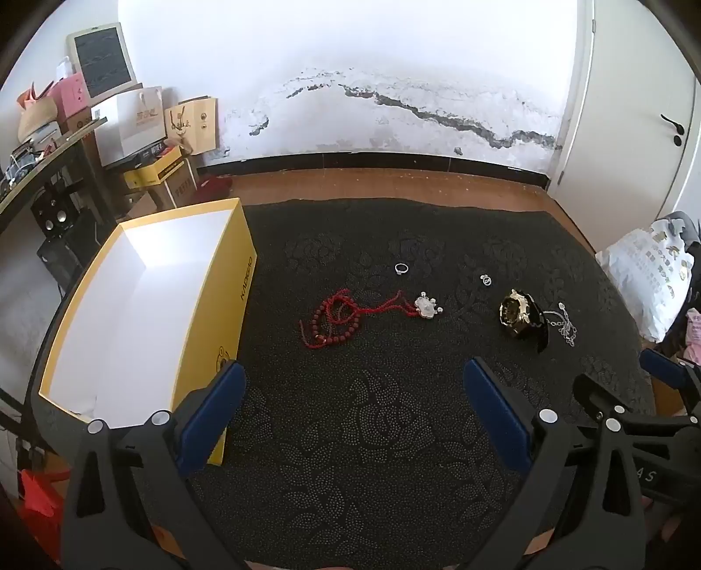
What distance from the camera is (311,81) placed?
3.746 feet

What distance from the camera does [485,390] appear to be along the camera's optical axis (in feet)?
0.283

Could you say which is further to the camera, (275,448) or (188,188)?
(188,188)

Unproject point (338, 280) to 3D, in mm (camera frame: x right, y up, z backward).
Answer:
(-18, 4, -367)

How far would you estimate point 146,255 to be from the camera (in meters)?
0.368

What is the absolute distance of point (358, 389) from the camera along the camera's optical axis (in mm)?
268

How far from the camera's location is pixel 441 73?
1072 mm

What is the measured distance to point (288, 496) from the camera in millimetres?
190

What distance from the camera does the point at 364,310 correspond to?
1.076 feet

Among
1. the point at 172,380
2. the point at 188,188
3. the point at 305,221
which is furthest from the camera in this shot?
the point at 188,188

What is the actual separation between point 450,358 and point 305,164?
1.538 metres

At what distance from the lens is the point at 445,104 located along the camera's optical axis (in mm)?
1218

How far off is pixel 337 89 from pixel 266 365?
4.794ft

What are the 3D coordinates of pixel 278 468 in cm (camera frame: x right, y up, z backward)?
(-7.1, -17.9, -20.9)

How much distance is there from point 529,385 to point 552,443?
270 mm

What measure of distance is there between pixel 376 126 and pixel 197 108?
1040mm

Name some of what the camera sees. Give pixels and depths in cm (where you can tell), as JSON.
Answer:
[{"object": "black floral cloth", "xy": [373, 439], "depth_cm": 23.2}, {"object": "framed panel", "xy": [103, 59]}, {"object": "black skirting board", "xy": [373, 165], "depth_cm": 152.9}, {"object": "white interior door", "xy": [635, 110]}, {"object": "dark shelf", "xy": [40, 167]}, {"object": "floor", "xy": [394, 187], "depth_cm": 139.7}]

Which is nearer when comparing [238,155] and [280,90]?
[280,90]
